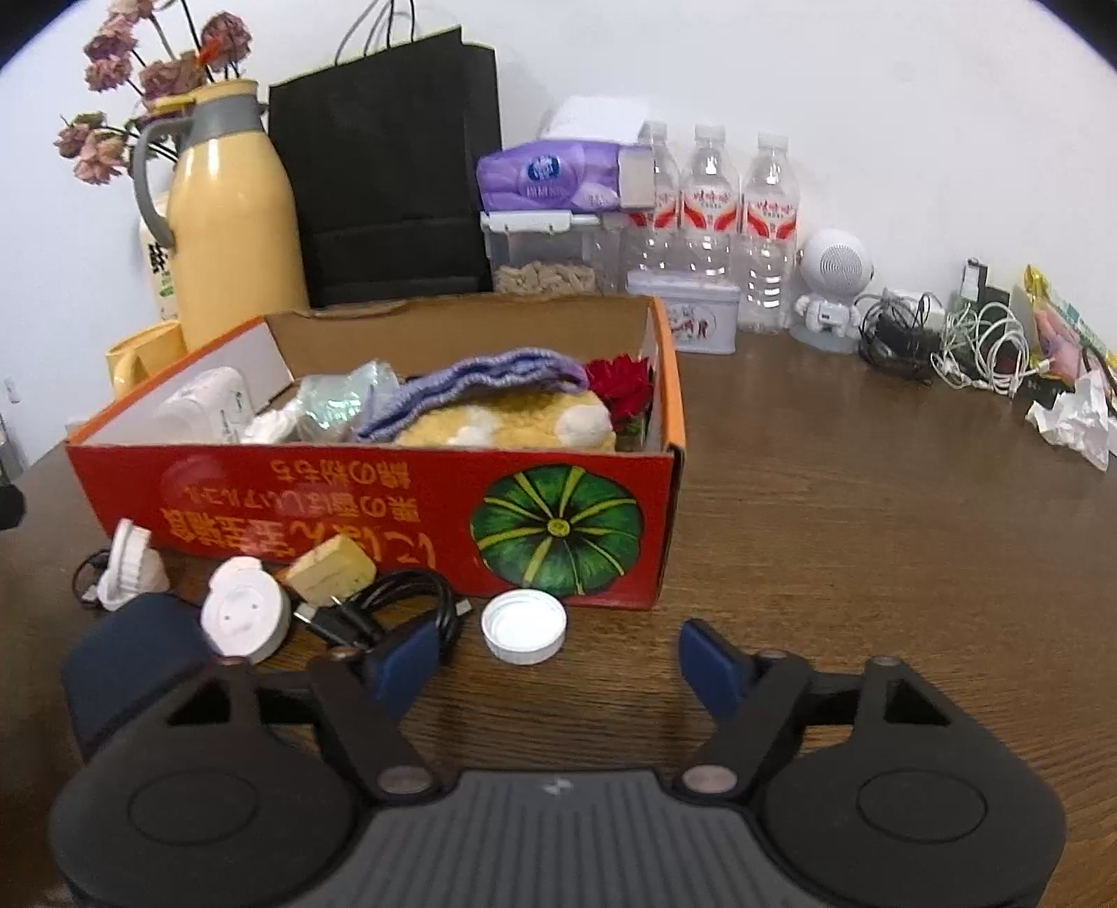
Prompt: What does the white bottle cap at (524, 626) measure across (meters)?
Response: Probably around 0.031 m.

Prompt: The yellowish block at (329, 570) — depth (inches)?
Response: It's about 7.3 in away.

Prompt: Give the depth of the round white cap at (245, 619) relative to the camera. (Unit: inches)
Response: 6.9 in or so.

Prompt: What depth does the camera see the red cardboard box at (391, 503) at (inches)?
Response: Approximately 7.1 in.

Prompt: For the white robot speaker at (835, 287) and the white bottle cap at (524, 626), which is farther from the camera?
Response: The white robot speaker.

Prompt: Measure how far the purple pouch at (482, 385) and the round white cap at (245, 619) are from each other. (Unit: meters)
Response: ~0.134 m

